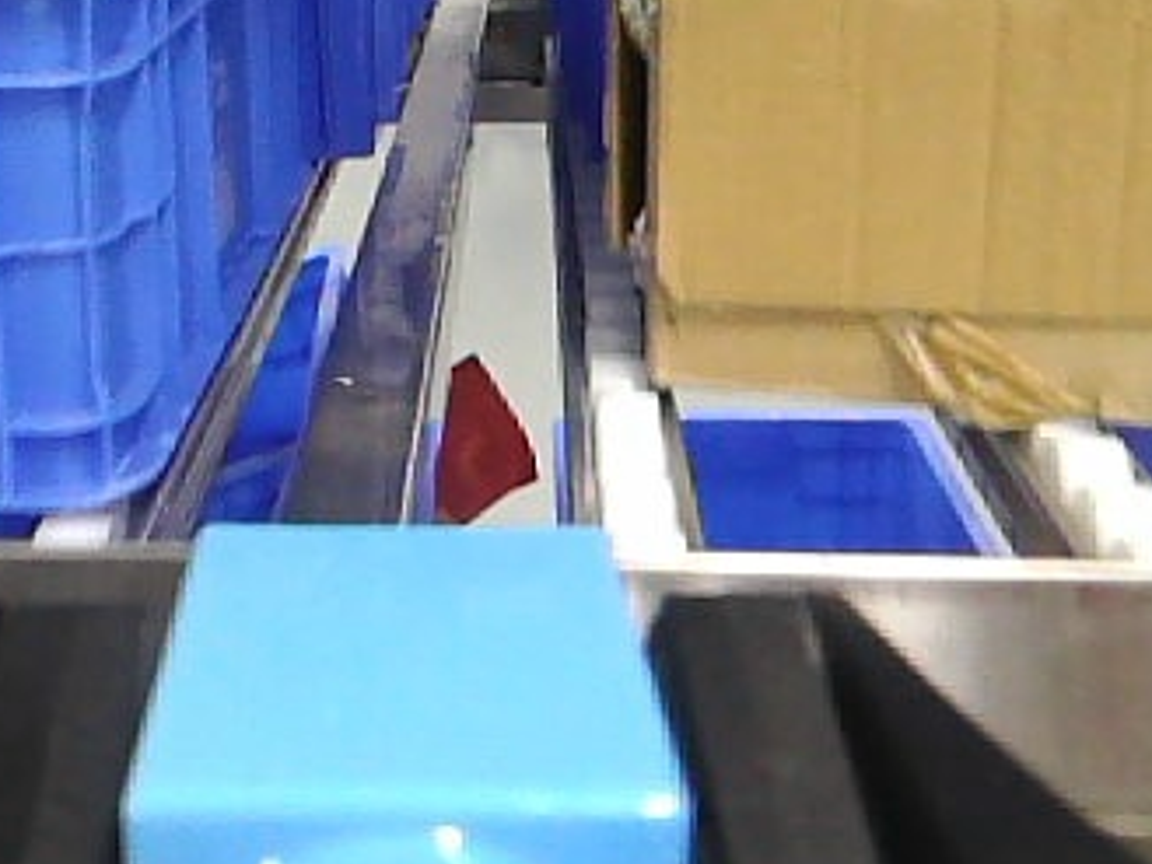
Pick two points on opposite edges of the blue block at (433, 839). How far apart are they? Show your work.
Real span ≈ 2.9 cm
Edges: (127, 839), (688, 839)
Apparent span = 688 - 127 = 561 px
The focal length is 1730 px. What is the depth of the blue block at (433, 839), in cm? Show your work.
Distance from the camera = focal length × real span / apparent span = 1730 × 2.9 / 561 = 8.9 cm
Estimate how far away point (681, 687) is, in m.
0.099
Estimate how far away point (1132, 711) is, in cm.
46.1
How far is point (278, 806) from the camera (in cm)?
8.9
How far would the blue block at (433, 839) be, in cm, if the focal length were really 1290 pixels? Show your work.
Distance from the camera = focal length × real span / apparent span = 1290 × 2.9 / 561 = 6.7 cm
